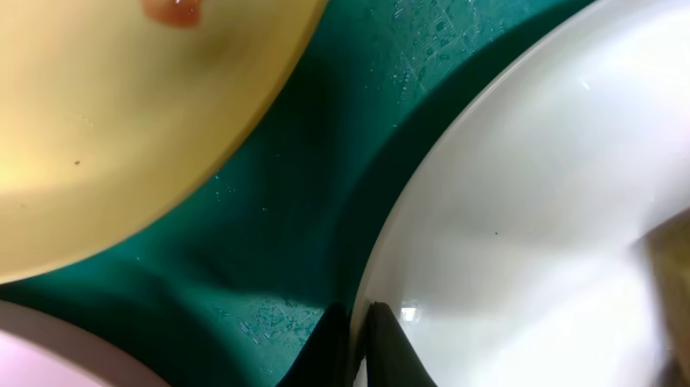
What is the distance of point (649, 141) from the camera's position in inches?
3.47

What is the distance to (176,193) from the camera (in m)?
0.080

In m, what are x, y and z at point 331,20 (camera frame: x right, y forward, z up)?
(-0.003, 0.083, 0.039)

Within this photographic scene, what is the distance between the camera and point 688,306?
0.103 metres

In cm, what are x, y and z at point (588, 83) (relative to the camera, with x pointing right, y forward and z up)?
(5.5, 8.2, 2.5)

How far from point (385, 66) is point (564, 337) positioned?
0.297 feet

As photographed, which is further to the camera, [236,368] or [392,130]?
[236,368]

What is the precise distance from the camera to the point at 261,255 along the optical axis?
0.099 m

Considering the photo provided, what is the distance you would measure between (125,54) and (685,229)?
143mm

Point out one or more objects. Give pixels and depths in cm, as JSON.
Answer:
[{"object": "plate", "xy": [542, 210], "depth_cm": 9.2}]

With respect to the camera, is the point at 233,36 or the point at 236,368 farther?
the point at 236,368

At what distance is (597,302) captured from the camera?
0.102 metres

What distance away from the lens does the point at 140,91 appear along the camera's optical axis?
81mm

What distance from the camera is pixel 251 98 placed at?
0.078 metres

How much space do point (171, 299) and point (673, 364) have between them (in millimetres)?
149

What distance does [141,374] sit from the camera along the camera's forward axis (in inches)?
3.82

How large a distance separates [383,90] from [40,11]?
72mm
